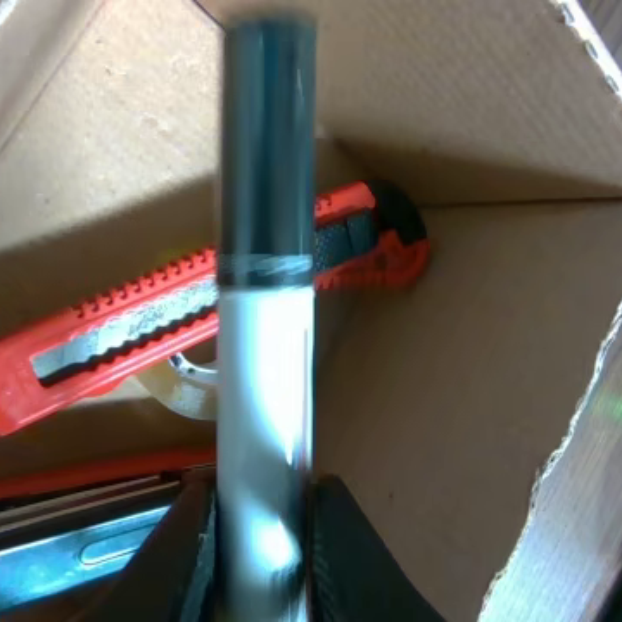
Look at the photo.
Should the TCP slide left or right to align with the box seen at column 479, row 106?
right
What's the tool-frame vertical offset between the gripper's line and the box?
5.7 centimeters up
Along the approach axis, how far is the box ahead of the jaws?
7.7 centimeters
